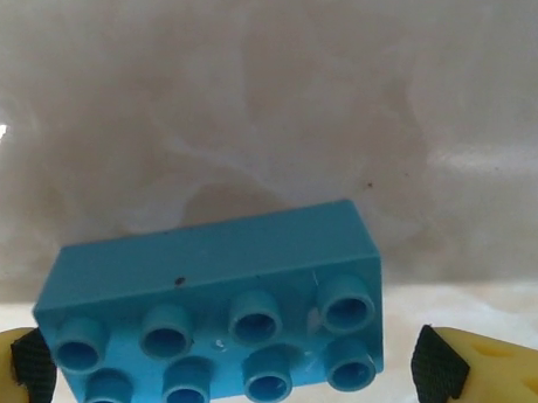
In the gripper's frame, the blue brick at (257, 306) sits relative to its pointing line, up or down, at 1.7 cm up.
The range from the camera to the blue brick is 8.0 cm.
